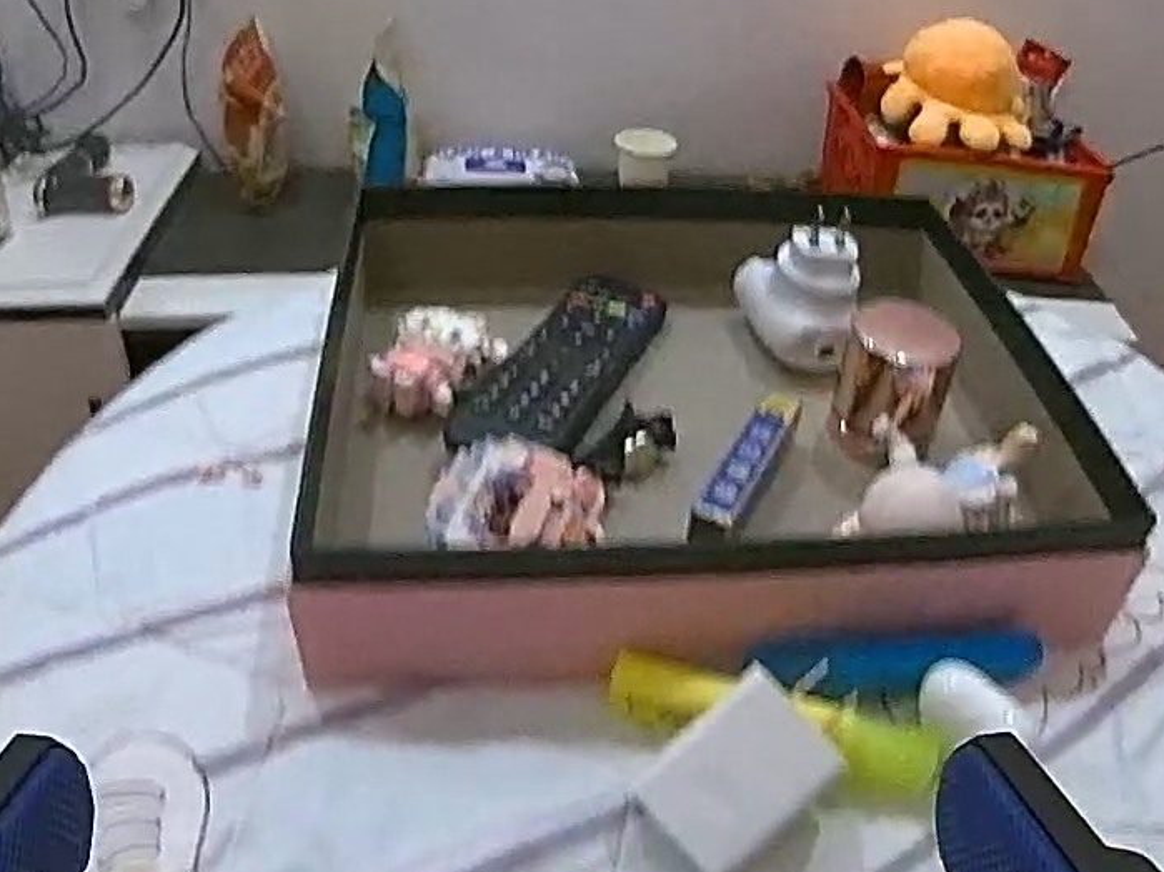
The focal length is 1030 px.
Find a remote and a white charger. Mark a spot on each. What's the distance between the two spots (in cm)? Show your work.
Remote: pixel (590, 340), depth ≈ 43.7 cm
White charger: pixel (746, 767), depth ≈ 26.7 cm
Difference in the image plane ≈ 13.7 cm
Depth difference = 43.7 − 26.7 = 17.0 cm
Total distance = √(difference in the image plane² + depth difference²) = √(13.7² + 17.0²) = 21.8 cm
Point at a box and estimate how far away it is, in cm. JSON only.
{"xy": [377, 603], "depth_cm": 29.7}
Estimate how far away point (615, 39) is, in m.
1.238
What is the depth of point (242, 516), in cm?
37.6
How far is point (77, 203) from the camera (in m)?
1.161
